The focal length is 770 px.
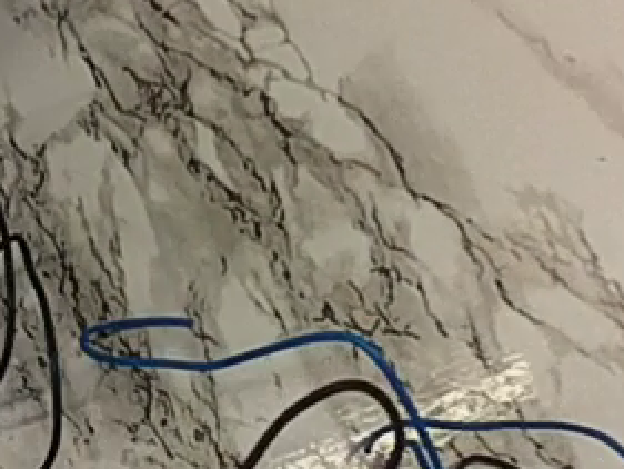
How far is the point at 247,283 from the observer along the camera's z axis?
19.8 centimetres

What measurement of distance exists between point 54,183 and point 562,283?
5.62 inches

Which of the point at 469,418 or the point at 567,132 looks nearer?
the point at 469,418

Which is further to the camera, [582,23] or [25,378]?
[582,23]

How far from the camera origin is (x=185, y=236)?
20.1 centimetres

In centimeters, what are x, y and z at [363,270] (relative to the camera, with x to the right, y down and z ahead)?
(1.3, 0.9, 20.1)

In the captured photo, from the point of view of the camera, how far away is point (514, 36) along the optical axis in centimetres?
23.0

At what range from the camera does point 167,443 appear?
0.182m

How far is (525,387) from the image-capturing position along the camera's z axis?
193 mm

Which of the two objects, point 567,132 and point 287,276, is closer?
point 287,276

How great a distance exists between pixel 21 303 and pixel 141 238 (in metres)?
0.036

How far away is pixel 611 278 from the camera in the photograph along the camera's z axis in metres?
0.205

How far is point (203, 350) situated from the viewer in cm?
19.1

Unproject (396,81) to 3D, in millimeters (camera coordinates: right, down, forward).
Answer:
(25, -44, 221)

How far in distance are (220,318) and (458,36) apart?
11.2 centimetres

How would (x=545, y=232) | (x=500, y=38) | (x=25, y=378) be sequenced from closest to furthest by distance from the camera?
(x=25, y=378) < (x=545, y=232) < (x=500, y=38)

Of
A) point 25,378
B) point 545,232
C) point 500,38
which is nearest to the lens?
point 25,378

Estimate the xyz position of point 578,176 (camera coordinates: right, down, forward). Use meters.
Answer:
(0.078, -0.016, 0.215)

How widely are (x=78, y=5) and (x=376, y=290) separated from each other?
0.414ft

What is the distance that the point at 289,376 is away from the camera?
19.0 centimetres

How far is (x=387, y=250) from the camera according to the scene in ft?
0.667

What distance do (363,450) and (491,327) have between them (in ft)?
0.152

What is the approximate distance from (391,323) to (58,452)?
0.090 meters
